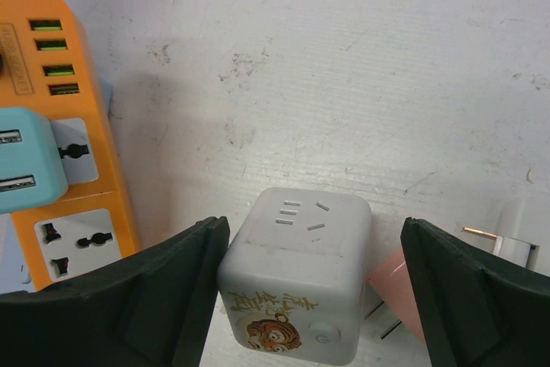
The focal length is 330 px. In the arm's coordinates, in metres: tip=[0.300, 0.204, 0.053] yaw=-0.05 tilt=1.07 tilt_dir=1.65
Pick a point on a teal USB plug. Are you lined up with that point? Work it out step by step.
Teal USB plug: at (32, 173)
Going straight down, the gripper lands at: (314, 223)
Error right in the picture: about -0.106 m
Error up in the picture: about 0.018 m
Picture right, in the arm's axes = (cos(yaw), sin(yaw)) = (cos(-0.05), sin(-0.05)) = (0.999, -0.050)
Picture up, in the arm's axes = (-sin(yaw), cos(yaw)) = (0.050, 0.999)
Move = error right * picture right + error up * picture up = -0.106 * (0.999, -0.050) + 0.018 * (0.050, 0.999) = (-0.105, 0.023) m
New position = tip + move = (0.300, 0.204) + (-0.105, 0.023) = (0.195, 0.227) m
Length of the move = sqrt((-0.105)^2 + 0.023^2) = 0.107 m
Lined up (within 0.02 m)? 0.107 >= 0.02, so no
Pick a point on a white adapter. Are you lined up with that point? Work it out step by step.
White adapter: at (293, 265)
Going straight down, the gripper lands at: (314, 223)
Error right in the picture: about -0.002 m
Error up in the picture: about -0.017 m
Picture right, in the arm's axes = (cos(yaw), sin(yaw)) = (cos(-0.05), sin(-0.05)) = (0.999, -0.050)
Picture up, in the arm's axes = (-sin(yaw), cos(yaw)) = (0.050, 0.999)
Move = error right * picture right + error up * picture up = -0.002 * (0.999, -0.050) + (-0.017) * (0.050, 0.999) = (-0.003, -0.017) m
New position = tip + move = (0.300, 0.204) + (-0.003, -0.017) = (0.297, 0.187) m
Length of the move = sqrt((-0.003)^2 + (-0.017)^2) = 0.017 m
Lined up (within 0.02 m)? 0.017 < 0.02, so yes
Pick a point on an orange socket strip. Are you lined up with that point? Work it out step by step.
Orange socket strip: at (39, 23)
Going straight down, the gripper lands at: (314, 223)
Error right in the picture: about -0.133 m
Error up in the picture: about 0.097 m
Picture right, in the arm's axes = (cos(yaw), sin(yaw)) = (cos(-0.05), sin(-0.05)) = (0.999, -0.050)
Picture up, in the arm's axes = (-sin(yaw), cos(yaw)) = (0.050, 0.999)
Move = error right * picture right + error up * picture up = -0.133 * (0.999, -0.050) + 0.097 * (0.050, 0.999) = (-0.128, 0.104) m
New position = tip + move = (0.300, 0.204) + (-0.128, 0.104) = (0.172, 0.308) m
Length of the move = sqrt((-0.128)^2 + 0.104^2) = 0.165 m
Lined up (within 0.02 m)? 0.165 >= 0.02, so no
